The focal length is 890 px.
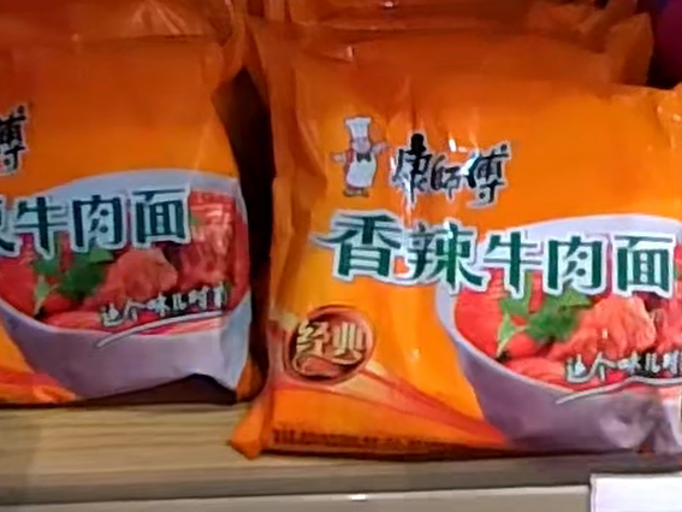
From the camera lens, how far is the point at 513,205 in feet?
1.028

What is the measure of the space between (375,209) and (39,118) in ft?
0.427

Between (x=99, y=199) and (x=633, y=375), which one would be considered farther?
(x=99, y=199)

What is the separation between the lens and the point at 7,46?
1.145 feet

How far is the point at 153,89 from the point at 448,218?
12.0cm

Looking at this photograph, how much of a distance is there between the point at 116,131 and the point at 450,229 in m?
0.128

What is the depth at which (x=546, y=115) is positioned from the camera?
31.9 cm

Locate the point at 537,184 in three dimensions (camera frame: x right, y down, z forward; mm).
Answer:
(71, -25, 313)

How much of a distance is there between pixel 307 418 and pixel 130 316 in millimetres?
79

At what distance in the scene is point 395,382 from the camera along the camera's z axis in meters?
0.314

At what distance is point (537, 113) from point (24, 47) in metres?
0.197

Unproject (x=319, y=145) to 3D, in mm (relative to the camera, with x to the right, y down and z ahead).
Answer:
(-7, -41, 327)

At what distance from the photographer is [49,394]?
356mm

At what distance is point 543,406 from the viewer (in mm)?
303

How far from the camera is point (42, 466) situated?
33.6 centimetres

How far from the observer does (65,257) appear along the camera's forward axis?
340mm

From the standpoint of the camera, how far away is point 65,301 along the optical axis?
342mm

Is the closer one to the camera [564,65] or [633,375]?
[633,375]

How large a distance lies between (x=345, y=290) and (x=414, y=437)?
0.057 meters

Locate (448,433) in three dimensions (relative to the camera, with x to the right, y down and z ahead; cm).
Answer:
(3.8, 6.1, 31.4)
